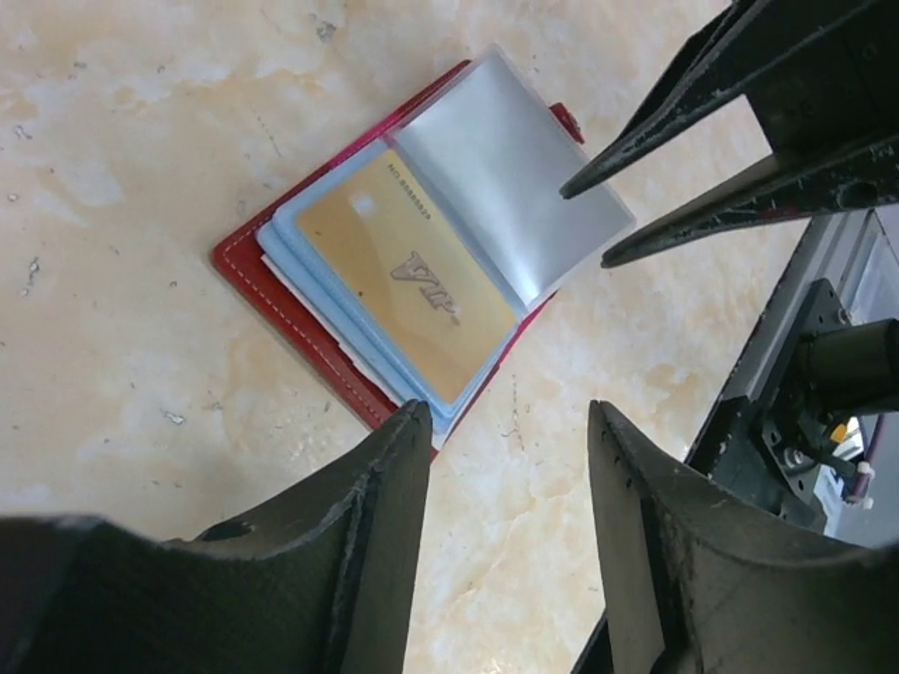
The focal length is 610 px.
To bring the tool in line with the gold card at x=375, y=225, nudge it left.
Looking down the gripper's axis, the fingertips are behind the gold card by 9.0 centimetres.
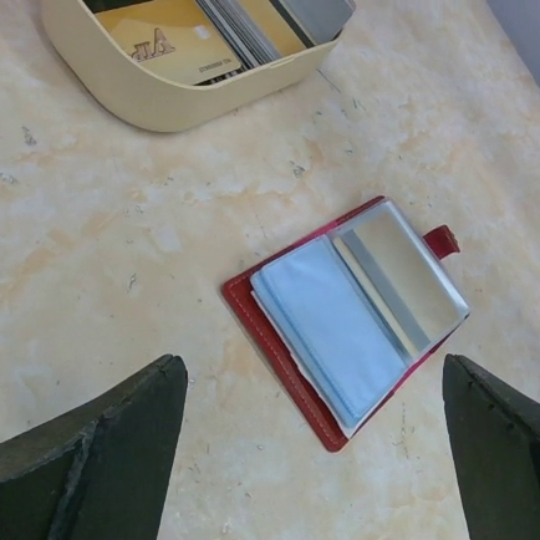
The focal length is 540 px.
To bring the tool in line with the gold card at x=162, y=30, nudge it left.
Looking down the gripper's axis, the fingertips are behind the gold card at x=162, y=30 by 22.1 centimetres.
